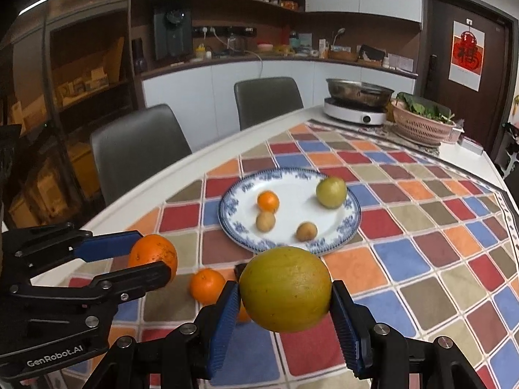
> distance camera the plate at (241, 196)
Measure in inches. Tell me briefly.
Roughly 14.4 in.
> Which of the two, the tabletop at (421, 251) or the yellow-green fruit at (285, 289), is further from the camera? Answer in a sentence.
The tabletop is the more distant one.
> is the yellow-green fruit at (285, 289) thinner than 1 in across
no
